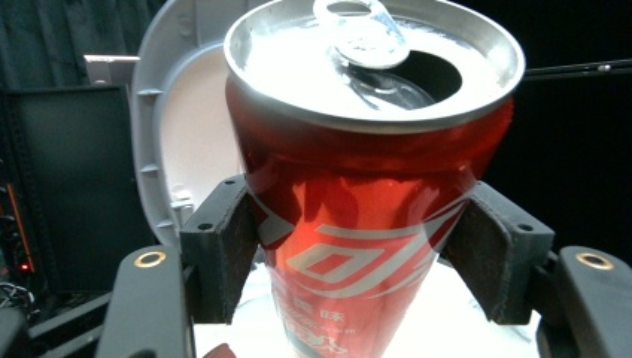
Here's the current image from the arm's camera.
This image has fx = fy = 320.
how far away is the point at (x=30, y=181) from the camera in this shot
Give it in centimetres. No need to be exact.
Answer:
Maybe 137 cm.
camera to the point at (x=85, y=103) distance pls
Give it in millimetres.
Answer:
Estimated at 1299 mm.
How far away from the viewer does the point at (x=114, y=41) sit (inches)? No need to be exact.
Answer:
Around 59 in.
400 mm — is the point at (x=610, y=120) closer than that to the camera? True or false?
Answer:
False
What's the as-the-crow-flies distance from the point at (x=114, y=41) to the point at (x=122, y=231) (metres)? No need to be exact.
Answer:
Approximately 0.89 m.
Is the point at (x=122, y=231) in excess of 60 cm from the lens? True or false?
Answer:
True
